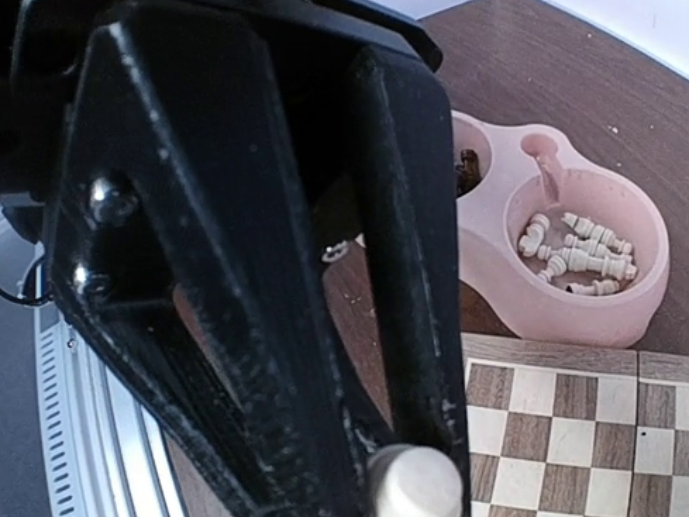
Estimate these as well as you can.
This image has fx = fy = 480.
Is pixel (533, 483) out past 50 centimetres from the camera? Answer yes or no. no
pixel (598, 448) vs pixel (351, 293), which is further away pixel (351, 293)
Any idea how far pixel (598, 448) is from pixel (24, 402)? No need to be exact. 50 centimetres
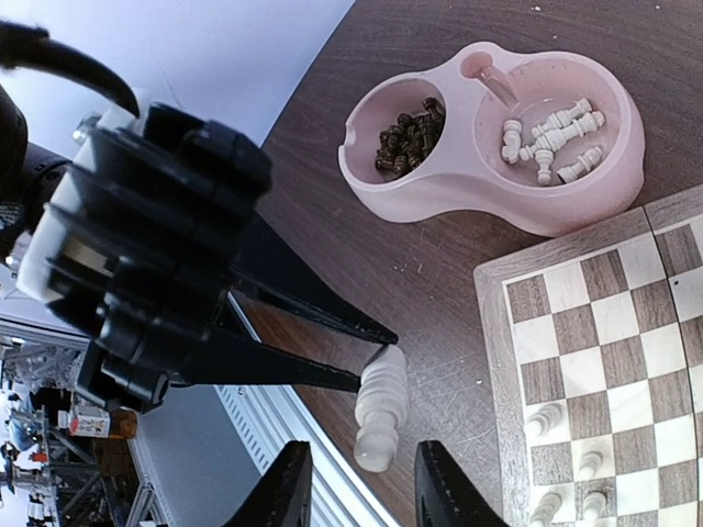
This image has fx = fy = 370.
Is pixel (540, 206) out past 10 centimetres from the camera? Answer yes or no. yes
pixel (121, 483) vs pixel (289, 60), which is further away pixel (121, 483)
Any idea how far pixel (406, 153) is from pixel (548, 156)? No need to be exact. 15 centimetres
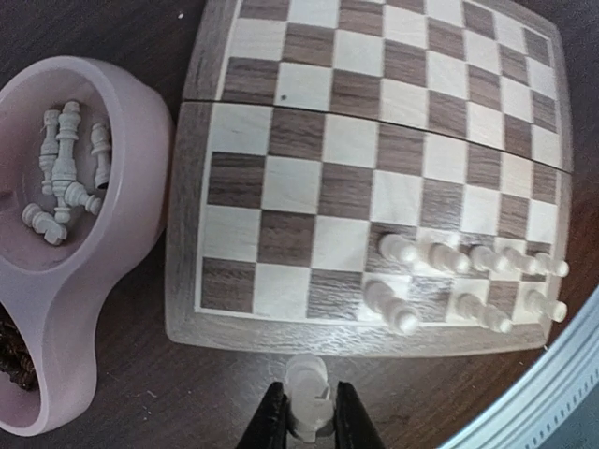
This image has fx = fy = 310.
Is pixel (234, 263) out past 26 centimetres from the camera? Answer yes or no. no
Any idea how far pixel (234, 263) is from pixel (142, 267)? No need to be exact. 7 centimetres
